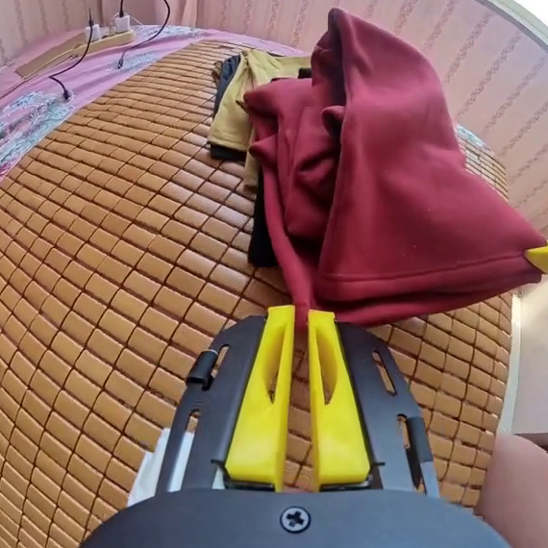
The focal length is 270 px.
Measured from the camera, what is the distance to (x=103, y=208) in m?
0.269

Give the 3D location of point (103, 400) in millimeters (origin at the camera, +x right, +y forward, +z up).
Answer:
(-144, 185, -98)

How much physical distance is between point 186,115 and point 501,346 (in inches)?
20.42

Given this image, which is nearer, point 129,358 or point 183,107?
point 129,358

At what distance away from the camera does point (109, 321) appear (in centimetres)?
21.5

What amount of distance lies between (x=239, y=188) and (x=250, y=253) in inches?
3.46

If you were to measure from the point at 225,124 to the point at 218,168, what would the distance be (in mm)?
68

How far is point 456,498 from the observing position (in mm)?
162

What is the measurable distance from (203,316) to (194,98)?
354mm

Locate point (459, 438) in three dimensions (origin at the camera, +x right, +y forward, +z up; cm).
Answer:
(17.9, 19.1, -15.8)

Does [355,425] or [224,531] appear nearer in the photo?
[224,531]

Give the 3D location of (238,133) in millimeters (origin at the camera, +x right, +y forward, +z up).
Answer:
(-47, 321, 178)

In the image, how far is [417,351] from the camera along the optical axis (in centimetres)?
23.0

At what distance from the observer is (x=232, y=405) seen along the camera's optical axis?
72mm

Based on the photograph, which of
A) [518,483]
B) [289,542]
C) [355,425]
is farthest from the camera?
[518,483]

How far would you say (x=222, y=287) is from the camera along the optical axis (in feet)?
0.787

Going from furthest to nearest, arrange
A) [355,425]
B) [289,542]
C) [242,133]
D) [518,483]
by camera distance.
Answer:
[242,133] → [518,483] → [355,425] → [289,542]

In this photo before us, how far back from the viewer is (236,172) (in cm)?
30.6

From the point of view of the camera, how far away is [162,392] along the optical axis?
194 millimetres

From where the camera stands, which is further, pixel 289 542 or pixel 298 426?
pixel 298 426

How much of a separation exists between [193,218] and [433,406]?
29.9cm

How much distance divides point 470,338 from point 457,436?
0.358ft

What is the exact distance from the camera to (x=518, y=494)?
0.142m
